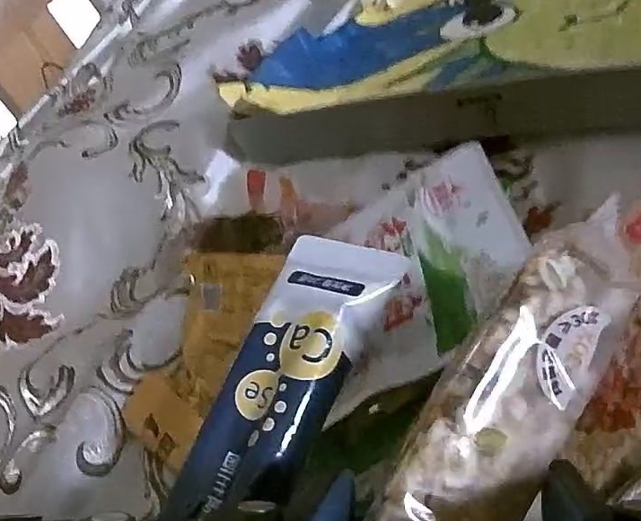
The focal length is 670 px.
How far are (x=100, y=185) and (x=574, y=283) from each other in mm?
356

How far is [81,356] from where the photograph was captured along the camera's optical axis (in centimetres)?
34.0

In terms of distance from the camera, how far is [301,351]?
0.200 m

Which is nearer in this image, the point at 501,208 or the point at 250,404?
the point at 250,404

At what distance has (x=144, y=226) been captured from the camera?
1.346 ft

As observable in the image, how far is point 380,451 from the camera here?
0.734ft

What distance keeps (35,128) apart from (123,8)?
0.223m

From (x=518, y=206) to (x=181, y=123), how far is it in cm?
26.5

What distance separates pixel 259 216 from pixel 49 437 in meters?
0.153

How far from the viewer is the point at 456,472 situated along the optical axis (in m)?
0.122

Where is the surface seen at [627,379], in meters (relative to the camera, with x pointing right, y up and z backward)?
(0.093, -0.036, -0.187)

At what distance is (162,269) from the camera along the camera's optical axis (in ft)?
1.254

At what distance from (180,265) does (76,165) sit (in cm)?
13.1

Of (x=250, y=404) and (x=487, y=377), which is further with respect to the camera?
(x=250, y=404)

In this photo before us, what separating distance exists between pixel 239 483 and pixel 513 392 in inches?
3.68

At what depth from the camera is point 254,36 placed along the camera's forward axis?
54.4cm

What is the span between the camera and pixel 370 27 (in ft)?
1.622

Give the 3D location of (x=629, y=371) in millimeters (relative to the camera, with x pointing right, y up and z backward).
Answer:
(94, -34, -188)

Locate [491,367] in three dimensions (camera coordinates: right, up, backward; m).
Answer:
(0.034, -0.021, -0.129)

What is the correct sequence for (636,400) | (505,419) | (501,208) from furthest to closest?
(501,208) > (636,400) > (505,419)

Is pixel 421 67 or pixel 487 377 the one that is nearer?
pixel 487 377

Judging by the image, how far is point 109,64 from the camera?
56.4 cm

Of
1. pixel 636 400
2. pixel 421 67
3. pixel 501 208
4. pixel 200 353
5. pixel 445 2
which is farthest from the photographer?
pixel 445 2
